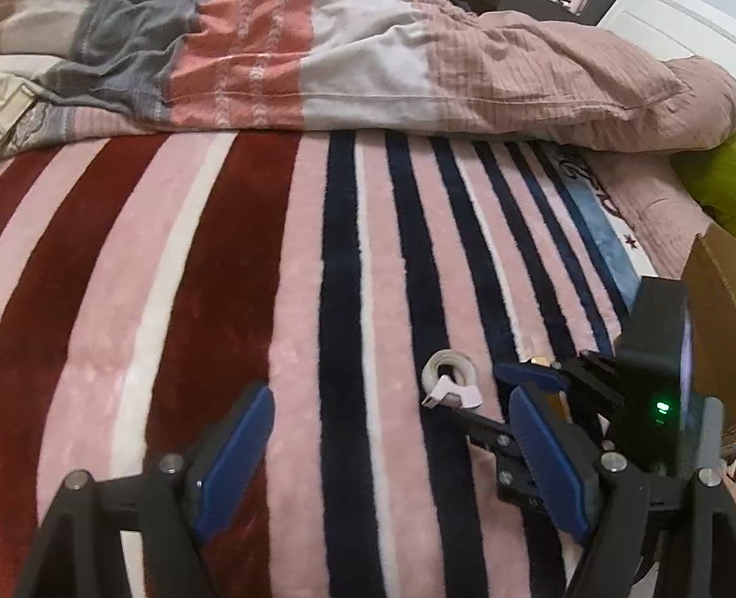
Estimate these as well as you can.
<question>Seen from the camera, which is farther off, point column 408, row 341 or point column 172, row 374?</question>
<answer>point column 408, row 341</answer>
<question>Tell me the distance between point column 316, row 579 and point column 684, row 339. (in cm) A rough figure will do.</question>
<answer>around 22 centimeters</answer>
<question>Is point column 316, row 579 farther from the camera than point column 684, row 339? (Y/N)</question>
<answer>Y</answer>
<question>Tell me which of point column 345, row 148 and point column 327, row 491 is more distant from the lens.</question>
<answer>point column 345, row 148</answer>
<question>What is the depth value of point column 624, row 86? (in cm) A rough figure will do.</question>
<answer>around 37 centimeters</answer>
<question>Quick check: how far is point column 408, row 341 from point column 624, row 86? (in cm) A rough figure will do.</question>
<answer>around 49 centimeters</answer>
